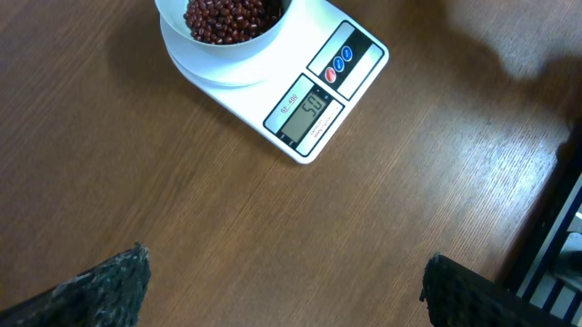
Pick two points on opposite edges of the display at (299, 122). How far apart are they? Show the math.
True size: about 5.1 cm
Endpoints: (288, 137), (319, 97)
Size in pixels = sqrt((319 - 288)^2 + (137 - 97)^2) = 51 px
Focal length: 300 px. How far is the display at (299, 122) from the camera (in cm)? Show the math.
Distance from the camera = focal length * true size / size in pixels = 300 * 5.1 / 51 = 30.0 cm
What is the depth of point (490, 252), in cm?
29.6
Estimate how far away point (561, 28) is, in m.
0.33
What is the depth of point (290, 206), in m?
0.30
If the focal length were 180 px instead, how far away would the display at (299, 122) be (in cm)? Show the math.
Distance from the camera = focal length * true size / size in pixels = 180 * 5.1 / 51 = 18.0 cm
